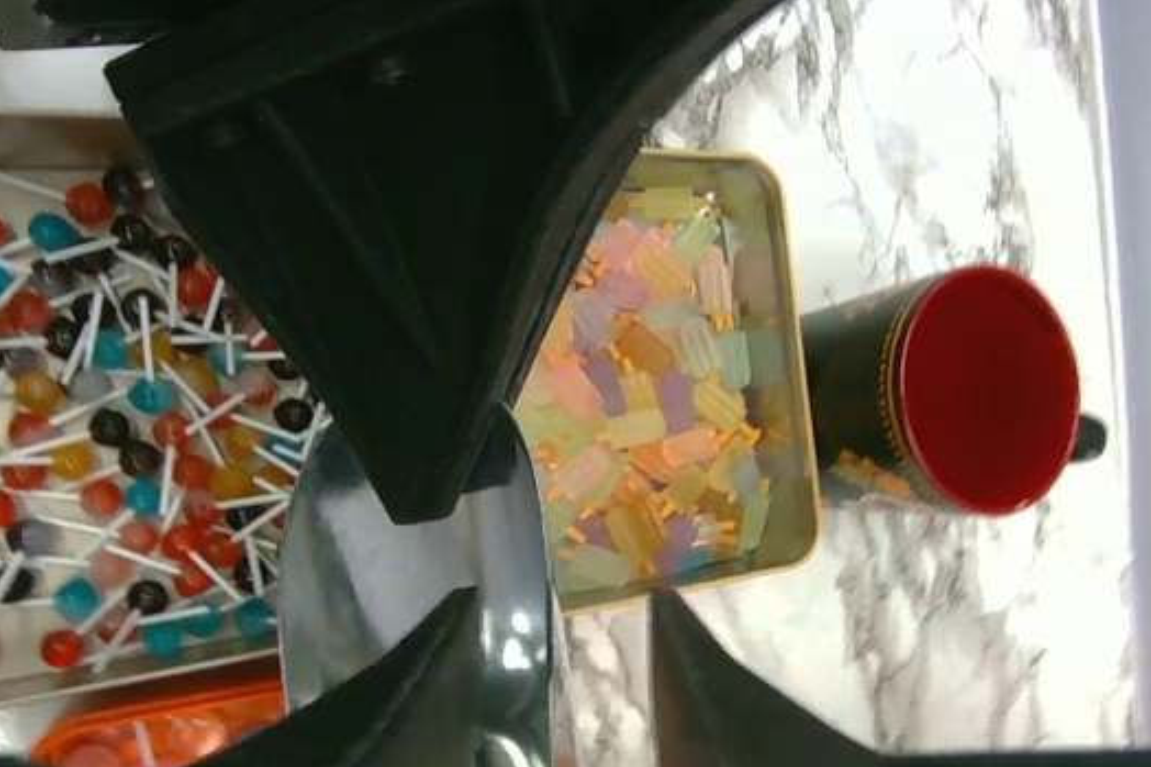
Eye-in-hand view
The breadth of the dark mug is about 114 mm.
Seen from the camera, the dark mug lies at a depth of 370 mm.
The camera sees the orange tray near <132, 743> at a depth of 318 mm.
